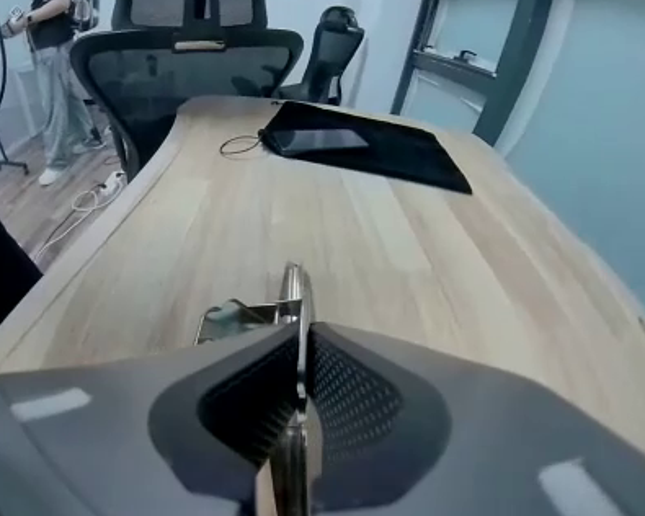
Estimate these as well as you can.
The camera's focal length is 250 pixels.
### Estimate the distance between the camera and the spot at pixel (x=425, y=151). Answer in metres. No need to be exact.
0.41

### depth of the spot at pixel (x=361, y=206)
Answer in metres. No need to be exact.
0.27

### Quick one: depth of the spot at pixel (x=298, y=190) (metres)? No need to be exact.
0.28

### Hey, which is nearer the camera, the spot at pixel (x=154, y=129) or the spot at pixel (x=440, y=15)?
spot at pixel (x=154, y=129)

